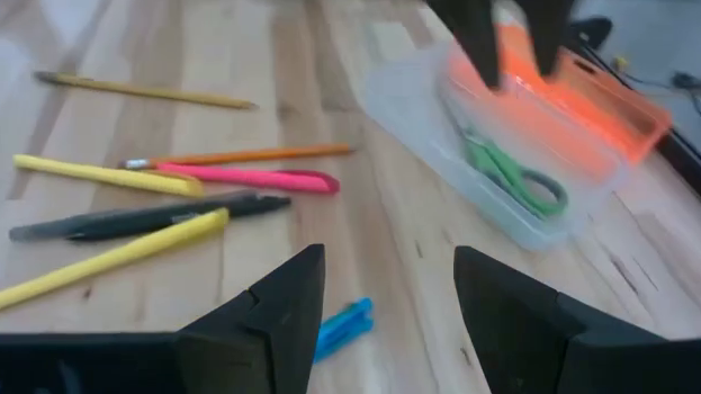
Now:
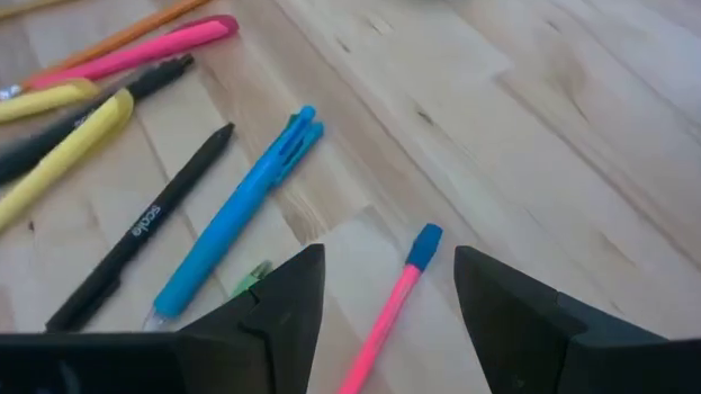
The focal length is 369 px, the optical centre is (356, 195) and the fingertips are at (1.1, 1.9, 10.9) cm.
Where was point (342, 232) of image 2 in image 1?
out of view
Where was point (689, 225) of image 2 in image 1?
out of view
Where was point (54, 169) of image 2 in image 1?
[138, 250]
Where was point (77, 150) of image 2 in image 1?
[164, 241]
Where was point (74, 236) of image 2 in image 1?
[116, 323]
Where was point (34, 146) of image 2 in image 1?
[132, 220]
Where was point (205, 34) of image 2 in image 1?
[307, 185]
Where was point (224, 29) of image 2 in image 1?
[325, 187]
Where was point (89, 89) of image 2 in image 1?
[195, 189]
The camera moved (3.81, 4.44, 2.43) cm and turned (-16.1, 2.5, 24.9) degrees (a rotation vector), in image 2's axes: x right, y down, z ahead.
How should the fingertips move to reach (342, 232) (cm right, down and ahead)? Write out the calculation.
Same point in image 1: out of view, so can't triangulate
Depth by eye ≈ 19.4 cm
Right of the camera = (x - centre x) × depth / focal length = (342 - 356) × 19.4 / 369 = -0.7 cm
Down from the camera = (y - centre y) × depth / focal length = (232 - 195) × 19.4 / 369 = 1.9 cm
Offset = (right, down, depth) - fingertips = (-0.7, 1.9, 19.4) - (1.1, 1.9, 10.9) = (-1.8, 0.0, 8.5) cm
Between the fingers? no
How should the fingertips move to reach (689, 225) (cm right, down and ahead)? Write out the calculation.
Same point in image 1: out of view, so can't triangulate
Depth by eye ≈ 18.8 cm
Right of the camera ≈ 17.2 cm
Down from the camera ≈ 1.5 cm
Offset = (right, down, depth) - fingertips = (17.2, 1.5, 18.8) - (1.1, 1.9, 10.9) = (16.1, -0.4, 7.9) cm
Between the fingers? no
